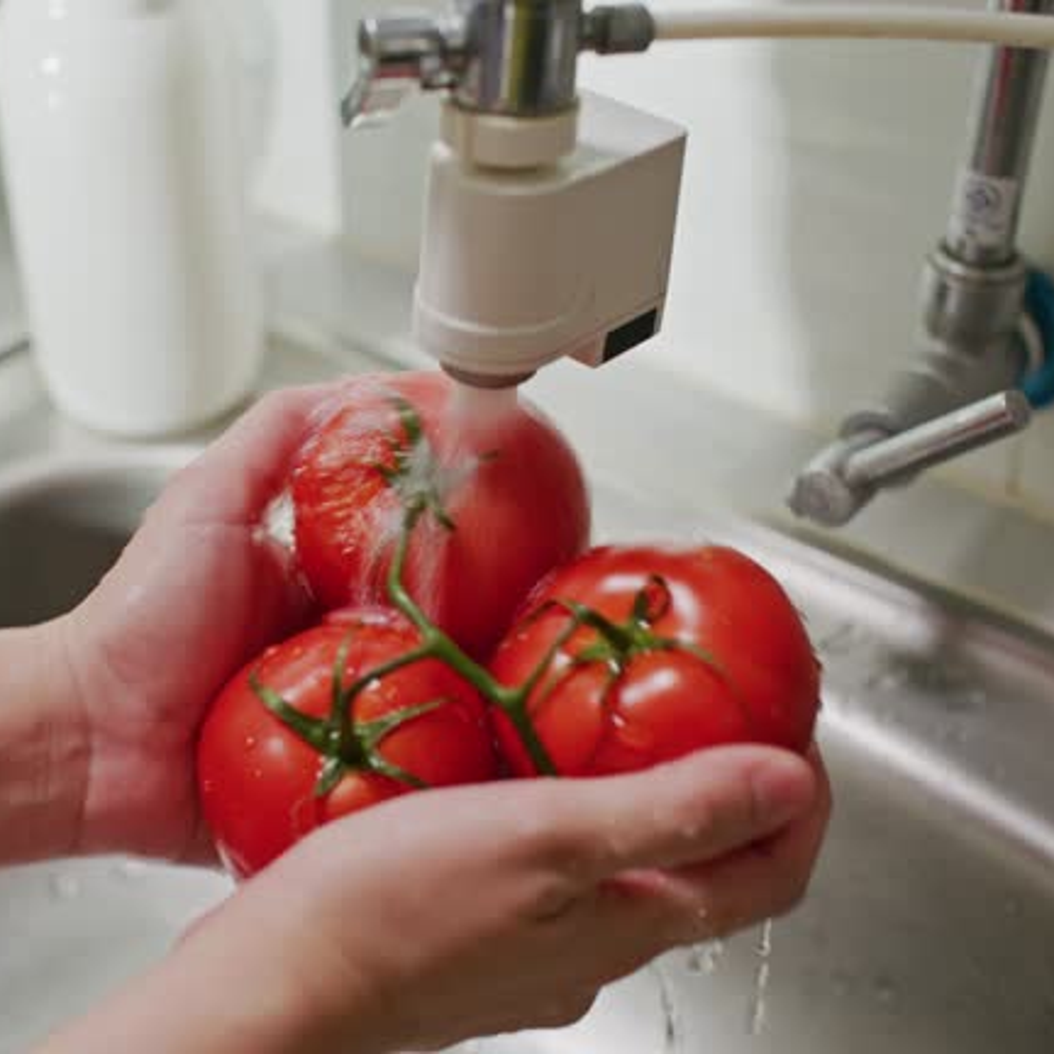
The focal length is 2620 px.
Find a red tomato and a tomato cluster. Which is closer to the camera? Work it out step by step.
Red tomato: at (659, 662), depth ≈ 59.7 cm
Tomato cluster: at (496, 598), depth ≈ 65.9 cm
Compare the depths: 59.7 < 65.9
Closer to the camera: red tomato
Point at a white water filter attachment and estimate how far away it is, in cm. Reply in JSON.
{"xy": [545, 237], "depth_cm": 57.3}
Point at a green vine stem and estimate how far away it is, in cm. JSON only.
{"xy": [459, 655], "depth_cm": 61.3}
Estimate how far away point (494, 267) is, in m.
0.58
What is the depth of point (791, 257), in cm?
83.7
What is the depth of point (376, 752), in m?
0.62
